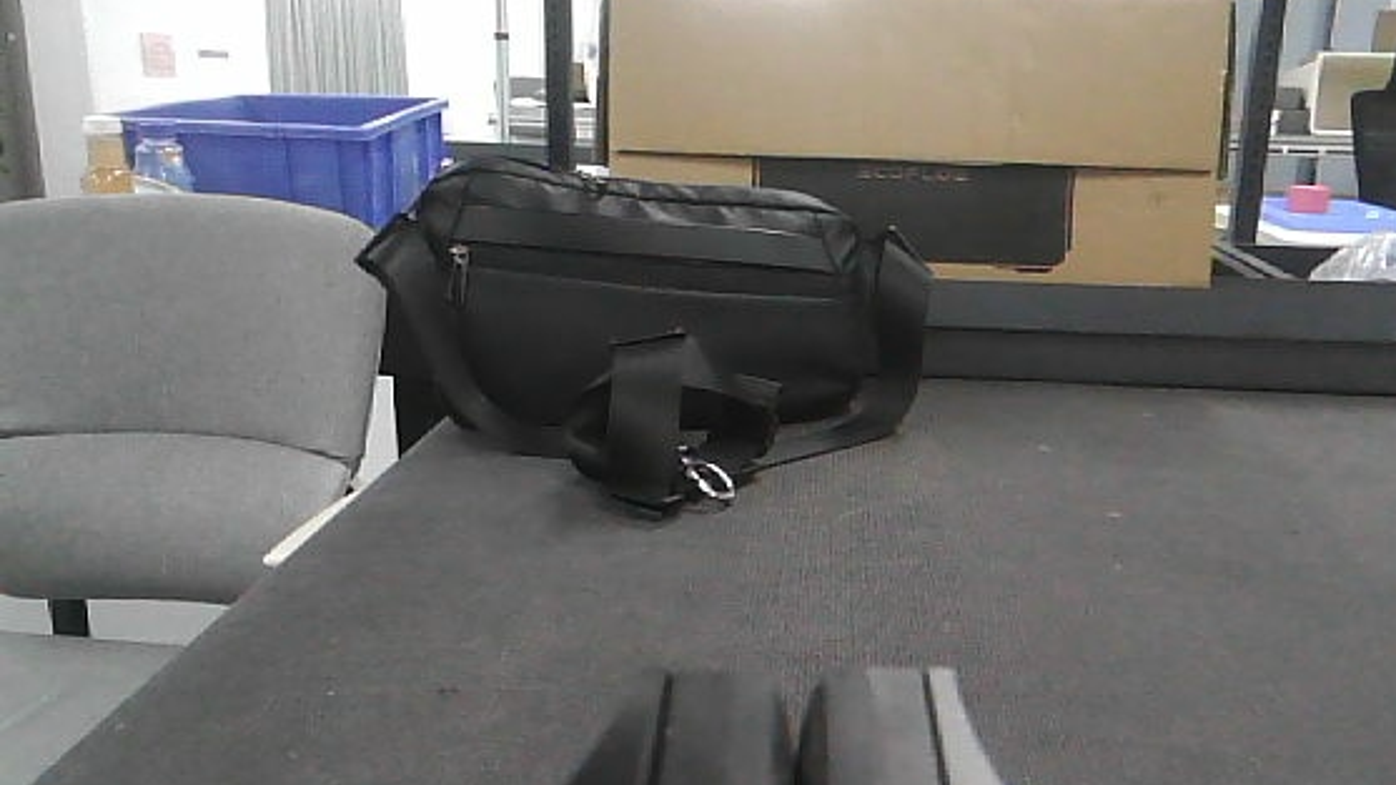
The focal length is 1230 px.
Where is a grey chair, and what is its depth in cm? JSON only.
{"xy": [151, 389], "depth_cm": 117.8}
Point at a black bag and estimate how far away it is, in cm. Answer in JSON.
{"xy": [640, 314], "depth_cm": 76.4}
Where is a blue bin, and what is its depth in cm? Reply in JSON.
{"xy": [279, 151], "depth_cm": 143.2}
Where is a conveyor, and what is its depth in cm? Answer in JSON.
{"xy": [1204, 608], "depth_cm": 54.8}
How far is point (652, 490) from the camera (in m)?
0.631
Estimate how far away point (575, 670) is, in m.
0.482
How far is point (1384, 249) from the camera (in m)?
1.643
